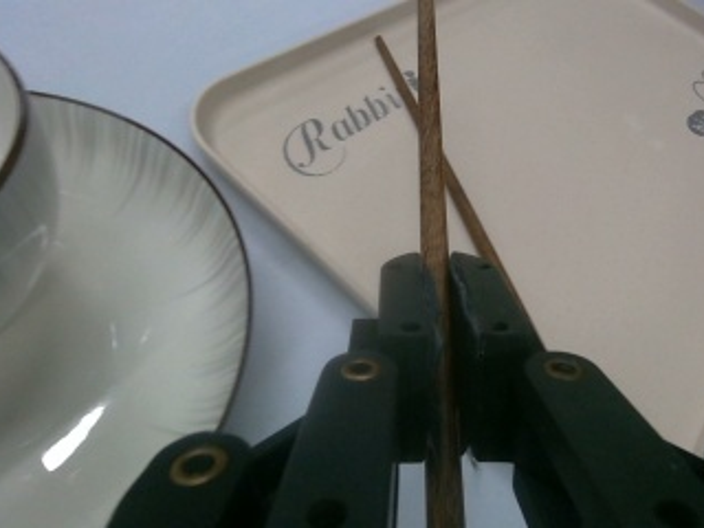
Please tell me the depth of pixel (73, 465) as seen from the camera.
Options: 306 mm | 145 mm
145 mm
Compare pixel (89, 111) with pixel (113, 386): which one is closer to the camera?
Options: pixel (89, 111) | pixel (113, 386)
pixel (113, 386)
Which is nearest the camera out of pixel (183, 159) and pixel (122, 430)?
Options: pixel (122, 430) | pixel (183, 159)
pixel (122, 430)
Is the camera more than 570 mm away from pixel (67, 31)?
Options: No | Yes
No
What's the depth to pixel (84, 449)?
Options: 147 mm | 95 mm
147 mm
